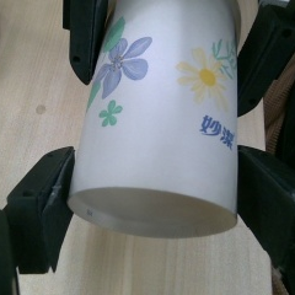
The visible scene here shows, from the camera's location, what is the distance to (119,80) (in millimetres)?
72

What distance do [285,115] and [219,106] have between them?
0.717 feet

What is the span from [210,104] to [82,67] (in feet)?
0.181

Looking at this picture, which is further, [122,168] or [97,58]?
[97,58]

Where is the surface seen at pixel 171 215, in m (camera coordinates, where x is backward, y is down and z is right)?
(-0.071, 0.018, 0.006)

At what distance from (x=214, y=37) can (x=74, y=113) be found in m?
0.108

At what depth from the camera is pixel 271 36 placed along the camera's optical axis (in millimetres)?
90

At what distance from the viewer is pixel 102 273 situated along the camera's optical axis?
14.2 cm

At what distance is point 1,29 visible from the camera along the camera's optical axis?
0.180 meters

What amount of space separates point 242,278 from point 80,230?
0.096 metres

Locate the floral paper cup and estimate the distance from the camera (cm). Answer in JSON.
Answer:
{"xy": [161, 116], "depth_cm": 6.5}

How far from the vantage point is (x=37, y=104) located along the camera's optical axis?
0.166 meters

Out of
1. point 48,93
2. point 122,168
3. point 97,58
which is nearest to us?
point 122,168

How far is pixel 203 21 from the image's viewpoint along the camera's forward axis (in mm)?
80

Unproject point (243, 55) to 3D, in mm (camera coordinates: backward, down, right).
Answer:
(-107, -36, 38)

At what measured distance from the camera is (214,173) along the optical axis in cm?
6.4

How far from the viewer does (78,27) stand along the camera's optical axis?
9.3 cm

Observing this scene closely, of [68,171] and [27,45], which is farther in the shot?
[27,45]
